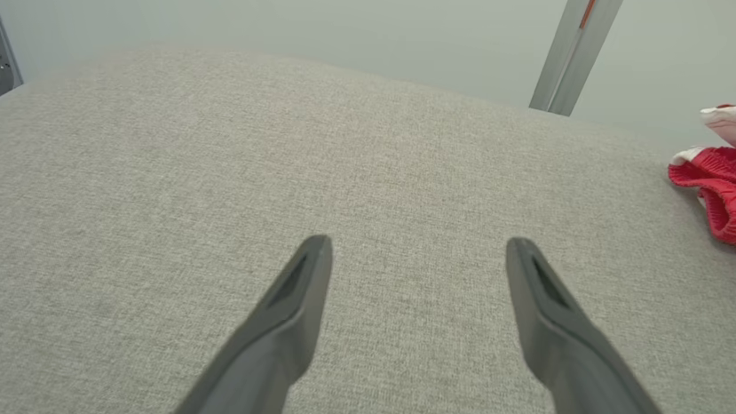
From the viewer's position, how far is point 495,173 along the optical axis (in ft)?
1.001

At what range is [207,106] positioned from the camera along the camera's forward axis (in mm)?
341

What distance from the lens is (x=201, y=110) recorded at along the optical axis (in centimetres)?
33.6

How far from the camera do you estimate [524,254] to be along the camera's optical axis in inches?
3.72

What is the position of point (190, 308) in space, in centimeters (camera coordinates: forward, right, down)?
(19.9, -7.9, 4.6)

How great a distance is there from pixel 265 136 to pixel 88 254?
13.4 cm

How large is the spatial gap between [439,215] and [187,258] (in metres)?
0.140

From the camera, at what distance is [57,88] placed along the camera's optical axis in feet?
1.174

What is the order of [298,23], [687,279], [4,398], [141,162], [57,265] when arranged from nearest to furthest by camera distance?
1. [4,398]
2. [57,265]
3. [687,279]
4. [141,162]
5. [298,23]

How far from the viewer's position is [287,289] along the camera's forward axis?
9.0 cm

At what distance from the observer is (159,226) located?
235 millimetres

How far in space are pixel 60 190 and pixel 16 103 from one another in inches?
5.51

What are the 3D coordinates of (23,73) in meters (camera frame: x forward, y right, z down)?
(0.895, -0.673, -0.262)

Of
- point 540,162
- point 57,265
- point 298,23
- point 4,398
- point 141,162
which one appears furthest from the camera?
point 298,23

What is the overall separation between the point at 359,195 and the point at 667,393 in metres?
0.191

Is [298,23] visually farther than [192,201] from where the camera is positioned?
Yes

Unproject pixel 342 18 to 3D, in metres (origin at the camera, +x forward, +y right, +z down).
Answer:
(0.720, -0.040, -0.305)

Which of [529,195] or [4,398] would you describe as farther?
[529,195]

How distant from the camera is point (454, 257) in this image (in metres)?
0.236

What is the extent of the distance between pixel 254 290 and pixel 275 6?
64.4 cm

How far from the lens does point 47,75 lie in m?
0.389

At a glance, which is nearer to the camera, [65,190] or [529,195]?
[65,190]

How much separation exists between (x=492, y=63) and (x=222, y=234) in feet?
1.995
